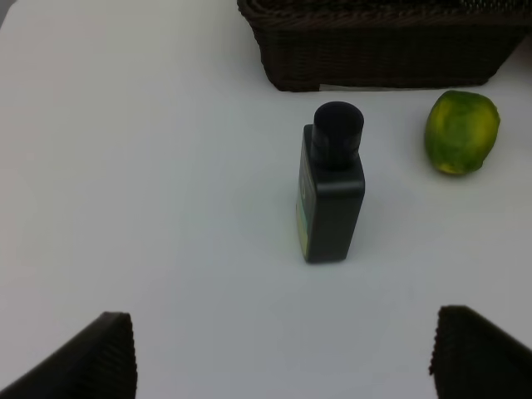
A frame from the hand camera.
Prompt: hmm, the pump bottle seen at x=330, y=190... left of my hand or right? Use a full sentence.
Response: The lateral correction needed for the pump bottle seen at x=330, y=190 is to the right.

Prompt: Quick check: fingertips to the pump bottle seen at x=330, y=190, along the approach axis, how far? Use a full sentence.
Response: Along where the gripper points, the separation between its tips and the pump bottle seen at x=330, y=190 is 208 millimetres.

